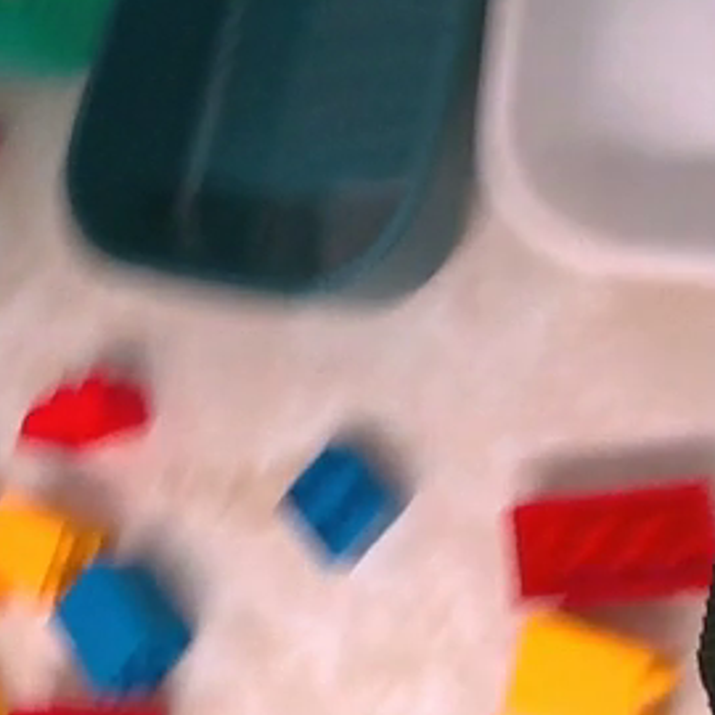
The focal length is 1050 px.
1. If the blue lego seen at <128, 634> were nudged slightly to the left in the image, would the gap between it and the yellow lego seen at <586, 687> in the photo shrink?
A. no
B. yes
A. no
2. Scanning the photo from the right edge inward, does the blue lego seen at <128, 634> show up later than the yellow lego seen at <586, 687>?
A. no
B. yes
B. yes
